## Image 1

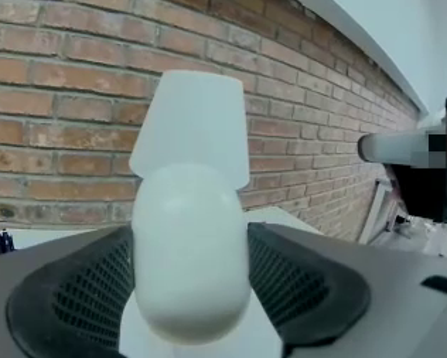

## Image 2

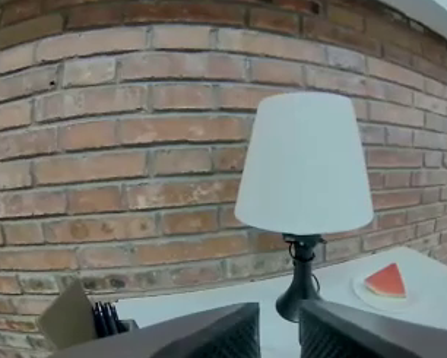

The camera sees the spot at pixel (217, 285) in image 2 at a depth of eighteen inches.
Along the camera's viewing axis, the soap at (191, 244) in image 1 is four inches out.
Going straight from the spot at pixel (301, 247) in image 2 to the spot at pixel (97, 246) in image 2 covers fifteen inches.
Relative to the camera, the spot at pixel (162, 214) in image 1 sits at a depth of four inches.
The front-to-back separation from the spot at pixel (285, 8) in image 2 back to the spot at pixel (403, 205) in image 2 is four inches.
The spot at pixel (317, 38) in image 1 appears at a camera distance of twenty-six inches.
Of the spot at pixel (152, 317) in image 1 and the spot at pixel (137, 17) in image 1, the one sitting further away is the spot at pixel (137, 17) in image 1.
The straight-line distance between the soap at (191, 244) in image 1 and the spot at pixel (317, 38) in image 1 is thirty-three inches.
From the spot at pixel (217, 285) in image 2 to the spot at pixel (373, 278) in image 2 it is thirteen inches.
